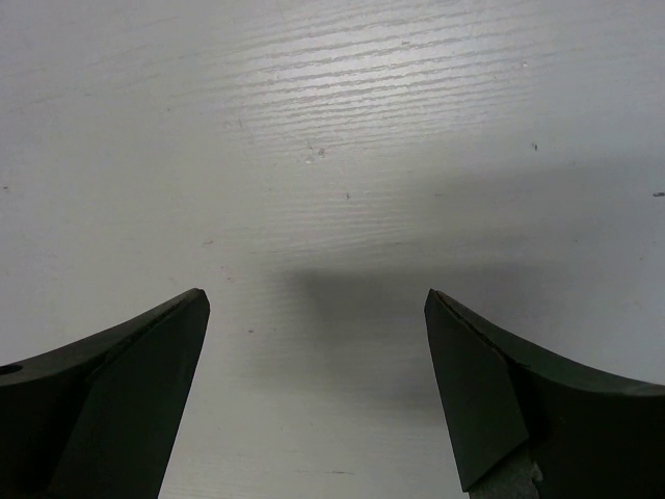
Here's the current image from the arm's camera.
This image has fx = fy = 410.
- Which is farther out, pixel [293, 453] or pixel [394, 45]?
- pixel [293, 453]
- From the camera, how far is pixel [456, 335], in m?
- ~0.114m
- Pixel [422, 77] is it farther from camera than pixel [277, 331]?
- no
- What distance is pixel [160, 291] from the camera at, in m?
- ~0.227m
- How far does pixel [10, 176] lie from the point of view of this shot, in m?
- ~0.228m
